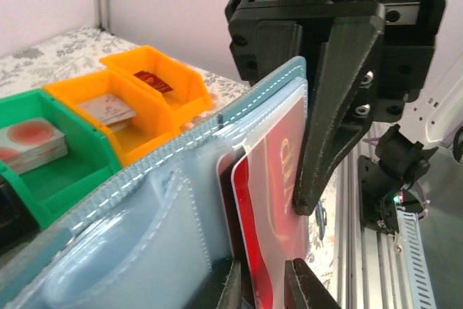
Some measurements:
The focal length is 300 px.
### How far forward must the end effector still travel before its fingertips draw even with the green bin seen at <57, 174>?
311 millimeters

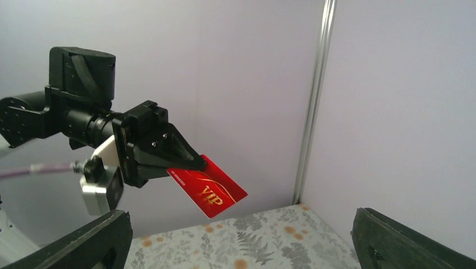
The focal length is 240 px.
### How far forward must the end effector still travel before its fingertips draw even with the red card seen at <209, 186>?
145 millimeters

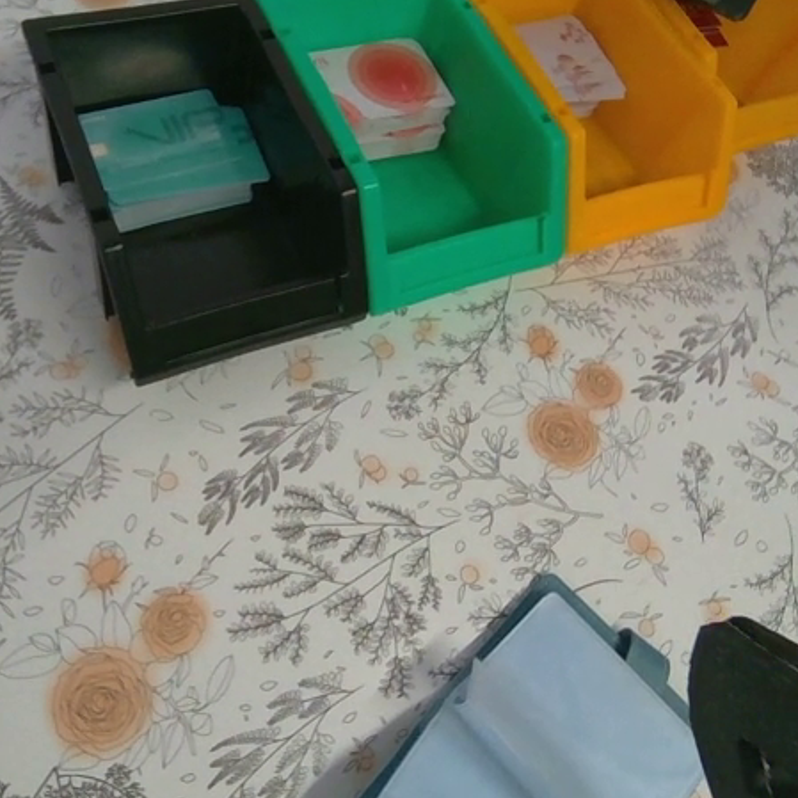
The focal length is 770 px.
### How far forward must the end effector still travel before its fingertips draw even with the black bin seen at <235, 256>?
342 millimeters

